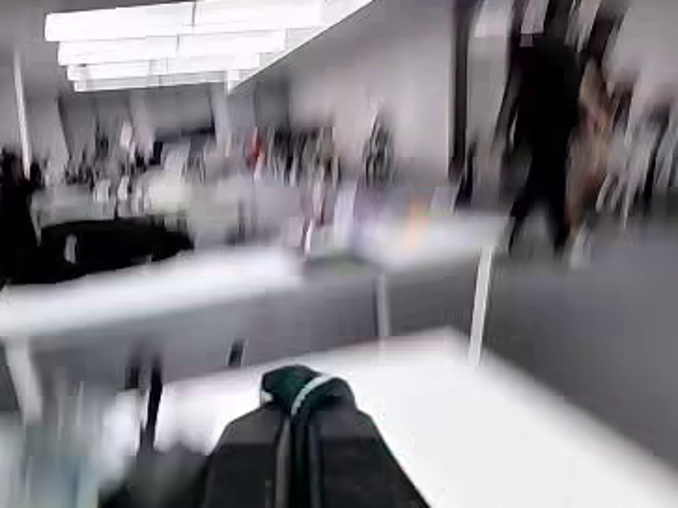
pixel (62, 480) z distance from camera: 29 cm
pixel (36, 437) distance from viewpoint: 30 cm
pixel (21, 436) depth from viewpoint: 30 cm
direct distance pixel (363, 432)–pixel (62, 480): 28 cm
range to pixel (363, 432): 8 cm
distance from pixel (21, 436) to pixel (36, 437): 1 cm
